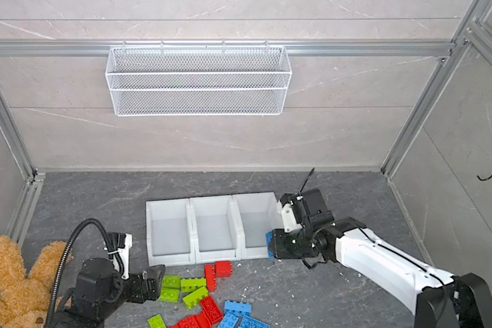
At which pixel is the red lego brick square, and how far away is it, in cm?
(222, 268), 96.8 cm
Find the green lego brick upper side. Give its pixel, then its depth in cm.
(185, 285), 94.4 cm
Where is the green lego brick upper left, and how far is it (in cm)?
(174, 281), 97.5 cm
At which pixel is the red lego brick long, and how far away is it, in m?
(210, 275), 0.965 m
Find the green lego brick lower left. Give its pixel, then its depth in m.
(167, 295), 0.945 m
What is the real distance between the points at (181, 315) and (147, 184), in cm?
45.3
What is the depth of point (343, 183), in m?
1.205
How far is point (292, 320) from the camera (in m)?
0.914
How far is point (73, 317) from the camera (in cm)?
62.9
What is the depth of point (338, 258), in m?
0.653
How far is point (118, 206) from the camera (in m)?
1.141
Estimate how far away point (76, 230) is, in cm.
62.3
